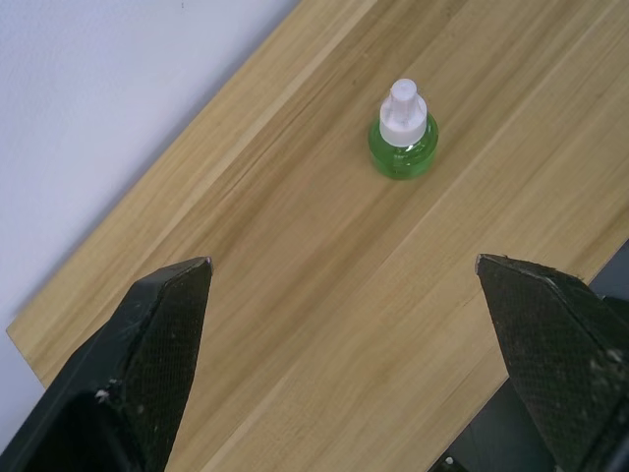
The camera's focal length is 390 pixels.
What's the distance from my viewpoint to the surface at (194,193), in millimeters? 292 mm.
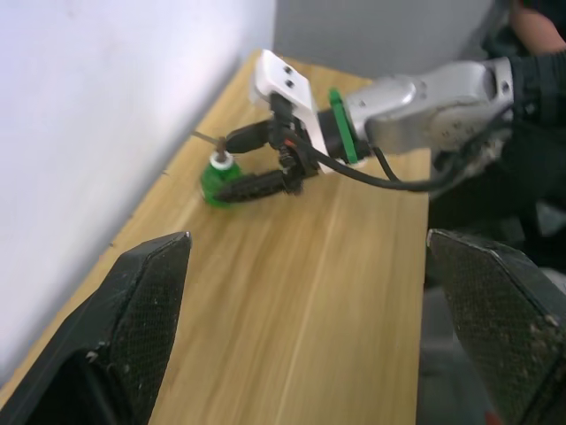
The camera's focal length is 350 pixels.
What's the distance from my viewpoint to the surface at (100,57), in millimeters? 259 mm.
